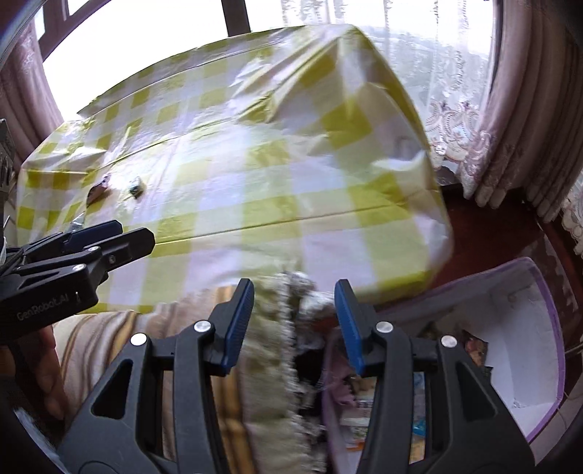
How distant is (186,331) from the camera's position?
2.85 inches

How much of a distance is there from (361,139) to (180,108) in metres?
0.40

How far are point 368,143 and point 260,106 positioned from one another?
0.661ft

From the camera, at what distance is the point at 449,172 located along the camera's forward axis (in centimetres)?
94.7

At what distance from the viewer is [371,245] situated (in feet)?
0.63

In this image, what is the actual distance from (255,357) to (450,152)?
47.71 inches

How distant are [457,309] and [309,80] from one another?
0.40 metres

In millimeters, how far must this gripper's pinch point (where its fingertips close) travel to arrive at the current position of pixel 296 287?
35

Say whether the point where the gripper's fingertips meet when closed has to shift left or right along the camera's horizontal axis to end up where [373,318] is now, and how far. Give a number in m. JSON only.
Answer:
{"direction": "right", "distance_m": 0.033}

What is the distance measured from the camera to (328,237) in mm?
204

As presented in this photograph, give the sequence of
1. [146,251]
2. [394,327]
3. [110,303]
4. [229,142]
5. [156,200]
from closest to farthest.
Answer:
[394,327] → [146,251] → [110,303] → [156,200] → [229,142]

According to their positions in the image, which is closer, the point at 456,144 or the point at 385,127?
the point at 385,127

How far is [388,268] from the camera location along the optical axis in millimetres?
178

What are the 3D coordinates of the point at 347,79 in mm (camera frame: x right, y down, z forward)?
(67, -187, 234)

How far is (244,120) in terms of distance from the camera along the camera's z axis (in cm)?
34.5

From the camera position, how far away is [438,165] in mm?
890

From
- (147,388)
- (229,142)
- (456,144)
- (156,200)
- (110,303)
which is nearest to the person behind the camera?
(147,388)

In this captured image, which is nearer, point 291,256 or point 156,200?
point 291,256

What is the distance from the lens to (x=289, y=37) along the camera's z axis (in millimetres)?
391

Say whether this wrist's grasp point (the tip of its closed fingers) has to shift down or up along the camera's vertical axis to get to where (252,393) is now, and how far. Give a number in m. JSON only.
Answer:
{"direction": "down", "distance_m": 0.056}

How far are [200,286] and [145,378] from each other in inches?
5.58

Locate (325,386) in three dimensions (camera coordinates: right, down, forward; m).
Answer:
(0.025, 0.129, 0.147)

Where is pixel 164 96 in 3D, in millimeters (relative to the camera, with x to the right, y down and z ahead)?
(-322, -321, 413)

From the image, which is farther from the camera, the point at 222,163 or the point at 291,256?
the point at 222,163

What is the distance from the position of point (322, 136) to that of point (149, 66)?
590 millimetres

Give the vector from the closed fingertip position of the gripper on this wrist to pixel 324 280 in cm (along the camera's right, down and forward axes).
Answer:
(2.3, 0.7, 5.0)

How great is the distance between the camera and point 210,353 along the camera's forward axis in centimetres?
6.8
